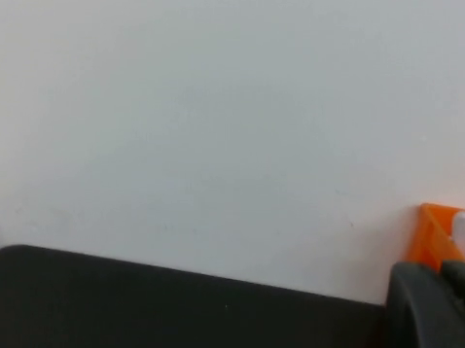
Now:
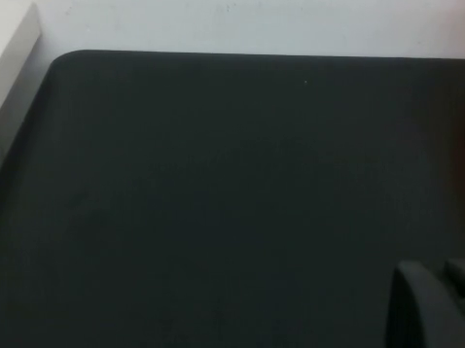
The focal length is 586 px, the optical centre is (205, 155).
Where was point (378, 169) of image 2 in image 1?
out of view
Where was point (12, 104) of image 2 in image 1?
out of view
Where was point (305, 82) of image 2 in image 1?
[227, 307]
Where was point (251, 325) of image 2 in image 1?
out of view
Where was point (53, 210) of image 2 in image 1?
out of view
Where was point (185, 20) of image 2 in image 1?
[126, 233]
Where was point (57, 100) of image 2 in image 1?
out of view
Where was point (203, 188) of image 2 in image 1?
out of view
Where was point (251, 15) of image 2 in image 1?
[186, 237]
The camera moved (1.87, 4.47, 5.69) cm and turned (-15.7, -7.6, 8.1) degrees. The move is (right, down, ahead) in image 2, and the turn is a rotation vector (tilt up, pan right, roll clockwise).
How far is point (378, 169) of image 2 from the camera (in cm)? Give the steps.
Same point in image 1: out of view, so can't triangulate
Depth by eye ≈ 43.2 cm
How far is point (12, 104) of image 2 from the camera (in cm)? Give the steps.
Same point in image 1: out of view, so can't triangulate
Depth by eye ≈ 55.8 cm
